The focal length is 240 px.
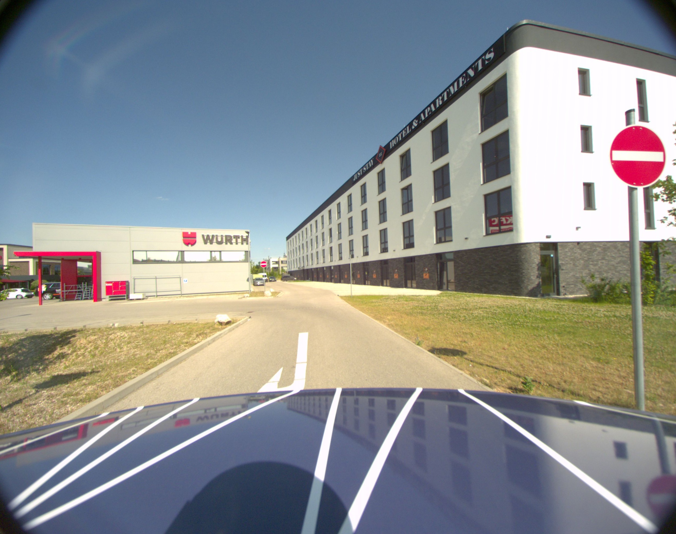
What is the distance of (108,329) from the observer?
31.4 feet

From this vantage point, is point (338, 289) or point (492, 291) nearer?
point (492, 291)

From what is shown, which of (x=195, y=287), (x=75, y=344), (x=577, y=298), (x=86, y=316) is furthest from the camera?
(x=195, y=287)

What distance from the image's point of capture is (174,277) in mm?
22837

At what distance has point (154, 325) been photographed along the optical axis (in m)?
9.68

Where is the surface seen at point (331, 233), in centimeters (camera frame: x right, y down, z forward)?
(-143, -631, 4137)

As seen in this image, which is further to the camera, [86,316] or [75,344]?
[86,316]

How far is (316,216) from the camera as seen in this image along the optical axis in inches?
1900

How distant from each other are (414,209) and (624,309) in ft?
46.7

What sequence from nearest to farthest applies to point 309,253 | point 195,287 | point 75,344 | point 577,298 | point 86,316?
point 75,344, point 577,298, point 86,316, point 195,287, point 309,253

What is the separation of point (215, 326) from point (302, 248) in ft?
174

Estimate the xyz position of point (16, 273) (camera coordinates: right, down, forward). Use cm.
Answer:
(-875, 11, 644)

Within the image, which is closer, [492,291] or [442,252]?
[492,291]

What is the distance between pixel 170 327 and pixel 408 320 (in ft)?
30.8

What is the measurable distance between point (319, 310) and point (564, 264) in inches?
517

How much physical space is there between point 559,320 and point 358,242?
2444cm

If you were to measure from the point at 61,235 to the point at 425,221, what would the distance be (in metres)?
30.3

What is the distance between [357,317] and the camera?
942cm

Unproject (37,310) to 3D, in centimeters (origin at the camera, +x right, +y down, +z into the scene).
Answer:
(-2178, 293, 1712)

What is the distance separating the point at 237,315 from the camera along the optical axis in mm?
12216

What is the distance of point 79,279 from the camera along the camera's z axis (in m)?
23.7

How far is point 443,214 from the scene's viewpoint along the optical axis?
693 inches

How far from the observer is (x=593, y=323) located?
6.44m
